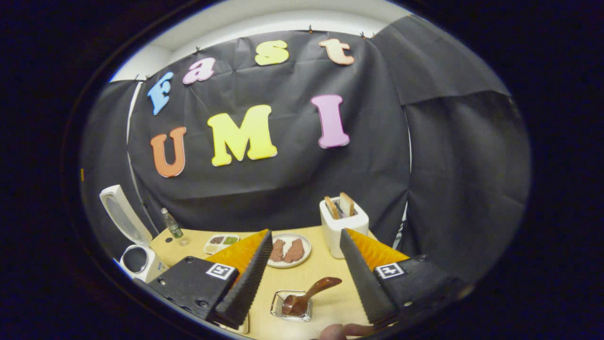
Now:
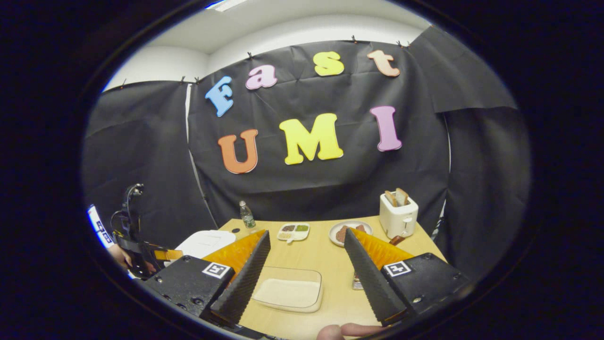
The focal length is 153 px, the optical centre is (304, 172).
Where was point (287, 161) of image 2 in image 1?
[214, 162]
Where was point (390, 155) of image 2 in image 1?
[336, 152]
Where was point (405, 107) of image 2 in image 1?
[357, 97]
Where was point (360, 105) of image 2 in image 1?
[301, 95]
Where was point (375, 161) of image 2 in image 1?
[317, 160]
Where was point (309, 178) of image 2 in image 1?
[241, 181]
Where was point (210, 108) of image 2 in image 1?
[149, 106]
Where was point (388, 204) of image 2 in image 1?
[326, 215]
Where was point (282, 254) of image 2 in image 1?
hidden
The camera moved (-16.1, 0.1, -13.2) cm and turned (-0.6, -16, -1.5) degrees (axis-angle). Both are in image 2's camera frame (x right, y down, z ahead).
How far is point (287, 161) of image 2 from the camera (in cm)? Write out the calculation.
Match in image 1: (214, 162)
Lens distortion: too large to triangulate
Depth by eye ≈ 95.2 cm
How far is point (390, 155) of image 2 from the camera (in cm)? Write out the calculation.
Match in image 1: (336, 152)
Lens distortion: too large to triangulate
Depth by eye ≈ 82.2 cm
